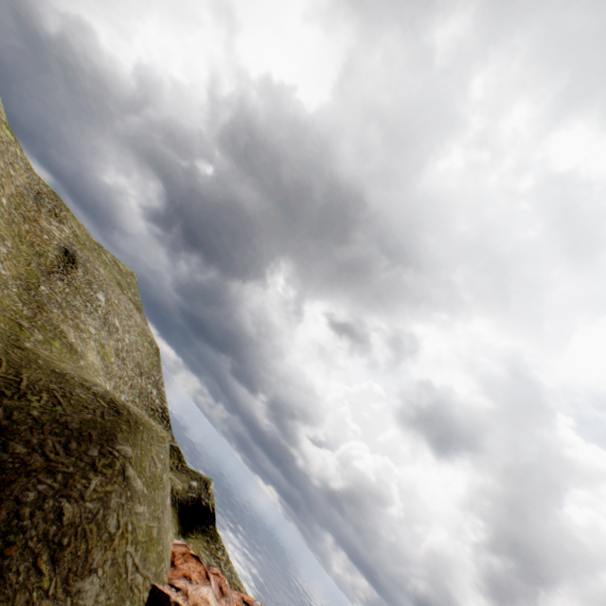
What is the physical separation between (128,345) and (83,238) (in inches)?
909

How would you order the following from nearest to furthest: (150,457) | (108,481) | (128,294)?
(108,481) < (150,457) < (128,294)

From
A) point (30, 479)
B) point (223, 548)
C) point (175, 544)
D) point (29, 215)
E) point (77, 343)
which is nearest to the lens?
point (30, 479)

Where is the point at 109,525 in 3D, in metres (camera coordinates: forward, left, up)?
(17.11, 10.93, -12.54)

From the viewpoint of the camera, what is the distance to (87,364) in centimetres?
3091

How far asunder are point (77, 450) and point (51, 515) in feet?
12.3

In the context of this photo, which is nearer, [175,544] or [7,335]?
[7,335]

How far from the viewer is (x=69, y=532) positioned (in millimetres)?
15430

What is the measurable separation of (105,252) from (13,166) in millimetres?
31173

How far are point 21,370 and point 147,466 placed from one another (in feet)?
35.6

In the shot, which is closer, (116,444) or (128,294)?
(116,444)

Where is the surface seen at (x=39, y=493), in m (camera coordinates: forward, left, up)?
(15.23, 13.25, -9.59)

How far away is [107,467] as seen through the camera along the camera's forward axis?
61.7 feet

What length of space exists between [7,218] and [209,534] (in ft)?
143

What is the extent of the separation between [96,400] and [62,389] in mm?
2261

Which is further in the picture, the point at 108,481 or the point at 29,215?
the point at 29,215

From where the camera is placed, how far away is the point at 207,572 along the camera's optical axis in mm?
24547

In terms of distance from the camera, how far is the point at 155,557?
20.2 m

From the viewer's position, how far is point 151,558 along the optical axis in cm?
1973

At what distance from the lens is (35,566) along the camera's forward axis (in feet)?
45.1

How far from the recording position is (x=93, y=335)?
37.4m

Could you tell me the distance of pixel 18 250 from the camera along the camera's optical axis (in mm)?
33562

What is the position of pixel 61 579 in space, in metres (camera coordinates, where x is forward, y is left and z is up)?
(14.38, 11.48, -13.09)
